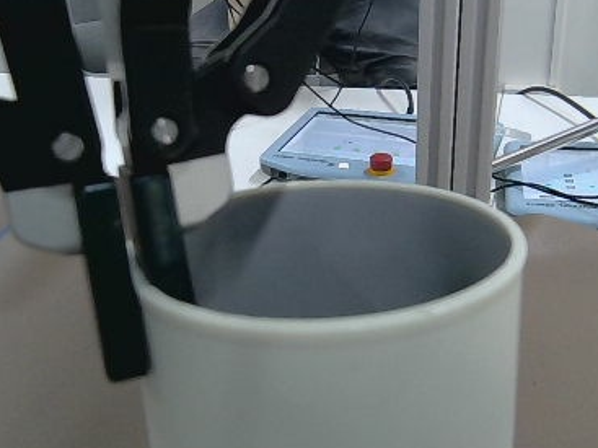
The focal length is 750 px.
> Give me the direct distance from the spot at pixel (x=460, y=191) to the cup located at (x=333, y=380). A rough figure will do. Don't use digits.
Five hundred sixteen millimetres.
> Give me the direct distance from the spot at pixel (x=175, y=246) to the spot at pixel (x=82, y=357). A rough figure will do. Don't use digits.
Three hundred eighty-eight millimetres.
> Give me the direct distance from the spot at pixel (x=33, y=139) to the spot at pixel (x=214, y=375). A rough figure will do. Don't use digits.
Fifty-eight millimetres.
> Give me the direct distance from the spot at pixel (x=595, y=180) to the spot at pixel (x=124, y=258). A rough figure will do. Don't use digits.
Eight hundred fifty millimetres.
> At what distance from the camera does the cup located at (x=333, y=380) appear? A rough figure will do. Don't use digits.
One hundred thirty-five millimetres.
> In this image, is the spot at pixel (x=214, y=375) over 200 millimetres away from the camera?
No.
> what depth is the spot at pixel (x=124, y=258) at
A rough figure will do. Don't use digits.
One hundred fifty-six millimetres.
